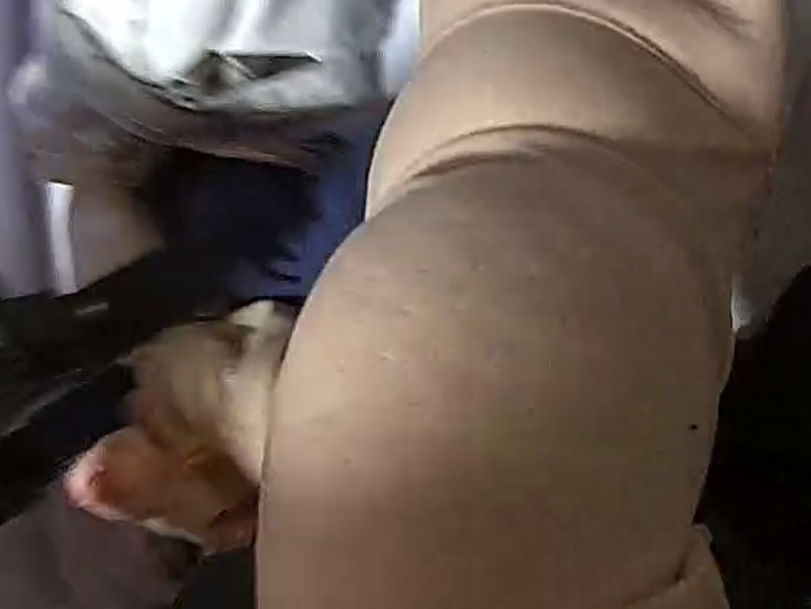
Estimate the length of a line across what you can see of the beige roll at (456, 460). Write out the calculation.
Physical span ≈ 4.8 cm
Opposite edges: (267, 434), (697, 493)
Apparent span = √((697 - 267)² + (493 - 434)²) = 434 px
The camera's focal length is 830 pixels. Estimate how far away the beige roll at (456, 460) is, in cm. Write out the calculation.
Distance = focal length · physical span / apparent span = 830 · 4.8 / 434 = 9.2 cm
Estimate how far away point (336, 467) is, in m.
0.080
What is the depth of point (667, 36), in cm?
11.4
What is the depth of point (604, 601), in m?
0.077
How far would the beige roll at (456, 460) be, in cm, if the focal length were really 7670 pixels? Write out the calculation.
Distance = focal length · physical span / apparent span = 7670 · 4.8 / 434 = 84.8 cm
